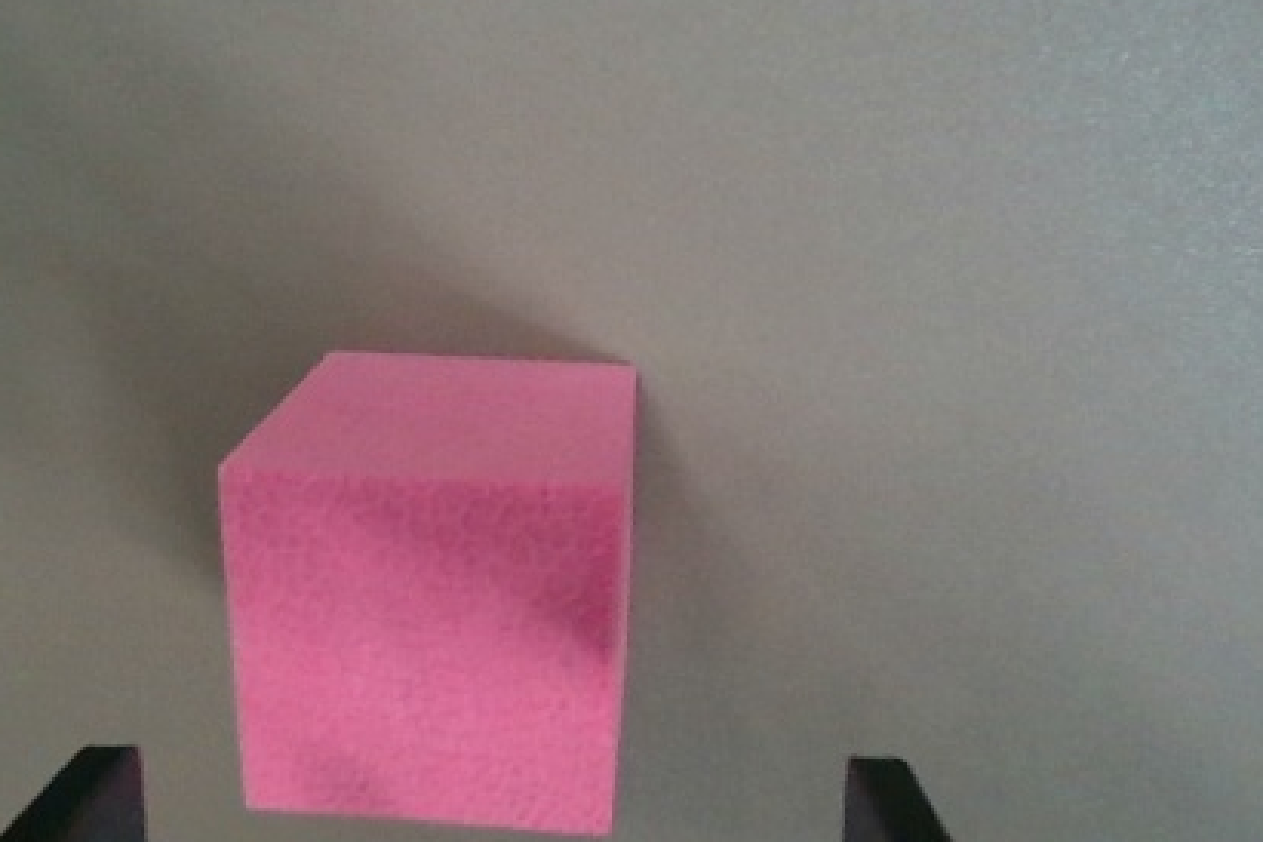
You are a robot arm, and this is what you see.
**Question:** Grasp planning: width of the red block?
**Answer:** about 5.8 centimetres

